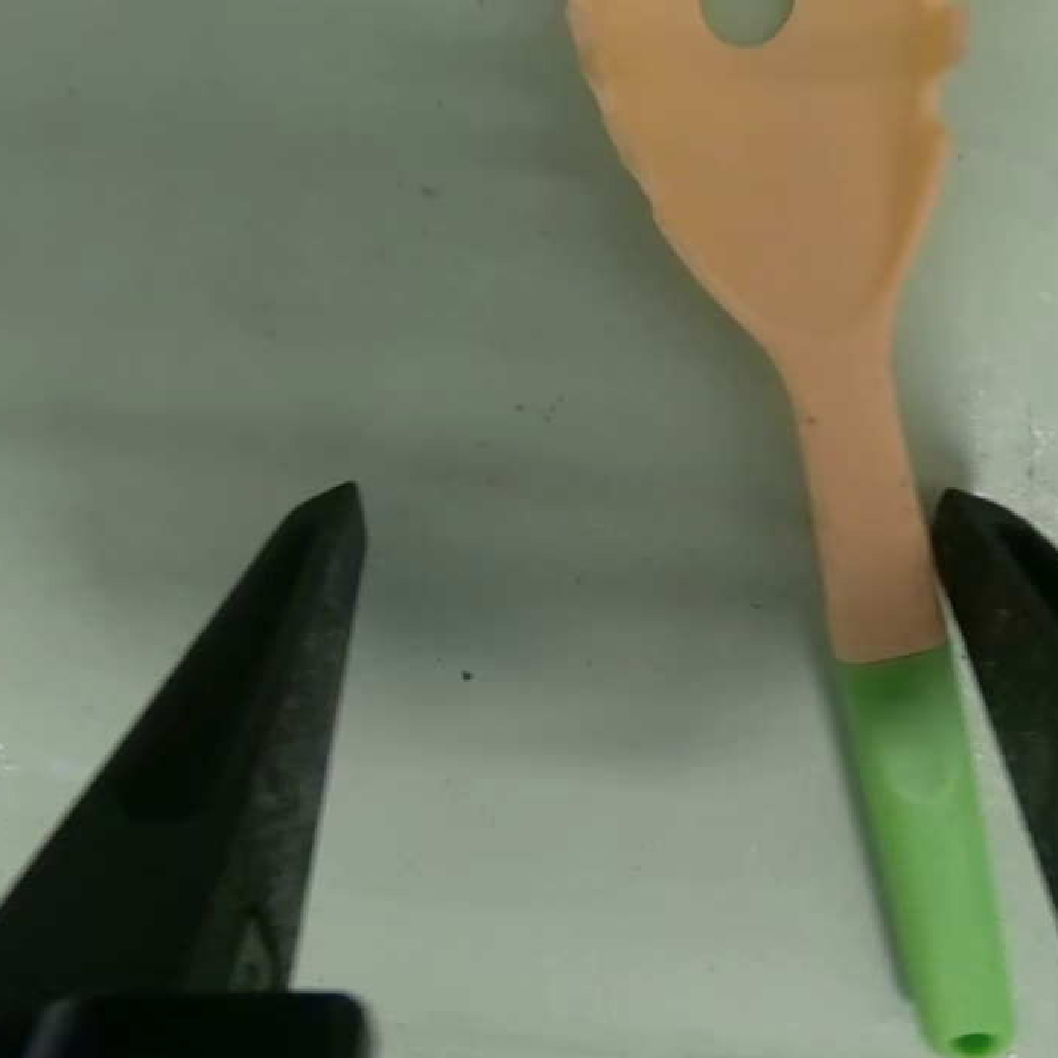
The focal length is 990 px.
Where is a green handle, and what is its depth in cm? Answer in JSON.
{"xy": [903, 694], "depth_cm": 12.1}
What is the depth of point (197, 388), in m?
0.12
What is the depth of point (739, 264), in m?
0.10
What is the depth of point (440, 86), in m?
0.11
